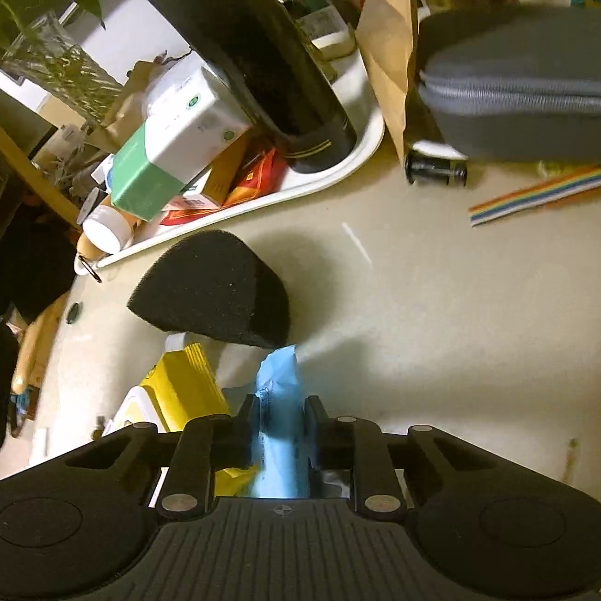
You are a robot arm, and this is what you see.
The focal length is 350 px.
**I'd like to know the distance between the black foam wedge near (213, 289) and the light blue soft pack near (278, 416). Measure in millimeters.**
98 mm.

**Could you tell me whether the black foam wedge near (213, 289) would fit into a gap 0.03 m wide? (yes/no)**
No.

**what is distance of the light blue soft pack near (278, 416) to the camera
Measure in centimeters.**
14 cm.

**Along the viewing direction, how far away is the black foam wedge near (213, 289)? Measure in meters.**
0.21 m.

